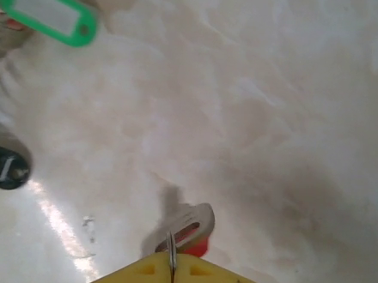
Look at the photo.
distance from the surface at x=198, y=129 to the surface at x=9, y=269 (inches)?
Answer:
5.0 inches
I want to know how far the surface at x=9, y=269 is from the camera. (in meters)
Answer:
0.177 meters
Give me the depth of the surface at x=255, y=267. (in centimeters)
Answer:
16.3 centimeters
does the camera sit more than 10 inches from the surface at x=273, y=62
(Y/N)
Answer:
N
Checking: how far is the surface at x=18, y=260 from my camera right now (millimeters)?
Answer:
177 millimeters
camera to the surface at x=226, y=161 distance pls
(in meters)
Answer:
0.170 meters
